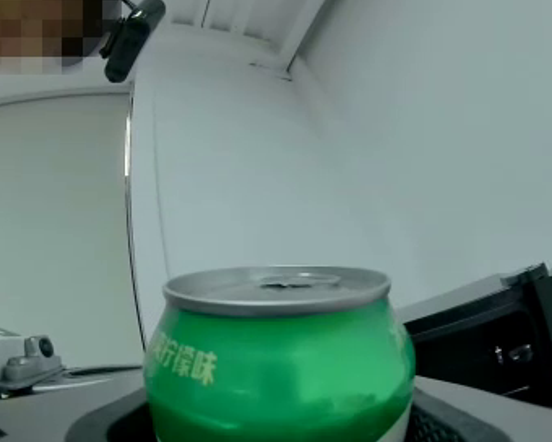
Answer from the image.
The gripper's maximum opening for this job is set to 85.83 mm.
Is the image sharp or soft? Somewhat soft and blurry.
Could you check if the spot at pixel <189, 160> is closer to the camera than 46 centimetres? No
What's the depth to the spot at pixel <159, 192> (cm)? Just the number. 89.5
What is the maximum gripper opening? The maximum gripper opening is 85.83 mm.
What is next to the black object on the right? A green drink can is next to the black object.
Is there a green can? Yes, there is.
I'd like to know which is nearer the camera: the spot at pixel <164, 95> or the spot at pixel <132, 299>. spot at pixel <132, 299>
Of the point @ <495, 330> and the spot at pixel <289, 233>, which one is farther from the camera? spot at pixel <289, 233>
